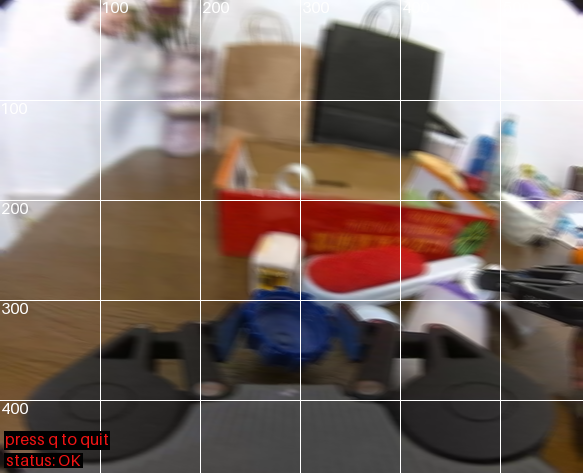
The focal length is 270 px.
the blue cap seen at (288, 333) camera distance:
5.7 in
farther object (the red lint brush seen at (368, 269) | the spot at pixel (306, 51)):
the spot at pixel (306, 51)
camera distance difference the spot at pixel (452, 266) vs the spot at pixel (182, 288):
1.5 in
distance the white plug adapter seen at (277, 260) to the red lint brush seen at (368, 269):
3.2 in
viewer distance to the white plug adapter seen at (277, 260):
8.0 in
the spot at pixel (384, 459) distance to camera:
1.4 in
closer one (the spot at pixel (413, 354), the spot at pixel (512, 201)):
the spot at pixel (413, 354)
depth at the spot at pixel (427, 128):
20.4 in
